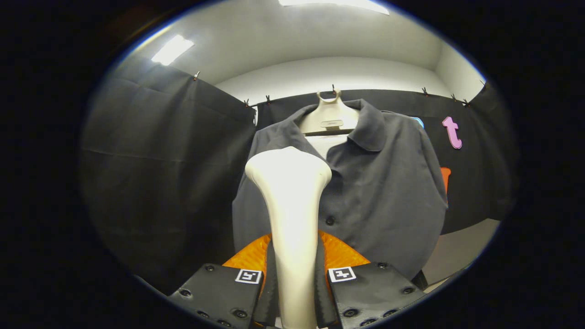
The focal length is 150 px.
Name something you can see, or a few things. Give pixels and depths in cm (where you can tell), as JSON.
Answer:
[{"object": "dark grey shirt", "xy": [384, 183], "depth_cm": 23.1}, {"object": "pale hanger", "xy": [330, 117]}, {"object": "white garment steamer", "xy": [290, 192], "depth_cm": 12.8}]

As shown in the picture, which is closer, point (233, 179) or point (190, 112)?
point (190, 112)

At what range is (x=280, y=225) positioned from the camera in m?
0.114

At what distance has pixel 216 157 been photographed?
31.18 inches

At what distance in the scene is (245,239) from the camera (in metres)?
0.267

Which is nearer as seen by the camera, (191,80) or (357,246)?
(357,246)

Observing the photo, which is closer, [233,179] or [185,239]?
[185,239]

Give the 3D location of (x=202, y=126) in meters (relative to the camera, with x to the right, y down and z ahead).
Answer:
(-0.542, -0.289, 0.708)

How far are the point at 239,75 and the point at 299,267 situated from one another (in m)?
3.367

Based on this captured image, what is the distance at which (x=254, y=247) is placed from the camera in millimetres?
102

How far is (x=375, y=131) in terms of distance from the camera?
247mm

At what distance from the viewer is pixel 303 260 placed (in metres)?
0.093

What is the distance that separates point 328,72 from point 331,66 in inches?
6.98

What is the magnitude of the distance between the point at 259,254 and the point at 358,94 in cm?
130.3

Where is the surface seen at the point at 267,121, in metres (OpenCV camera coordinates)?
(-0.265, -0.510, 1.283)

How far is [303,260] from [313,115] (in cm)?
34.5

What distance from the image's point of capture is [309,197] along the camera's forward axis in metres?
0.129

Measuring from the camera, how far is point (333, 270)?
0.067 m
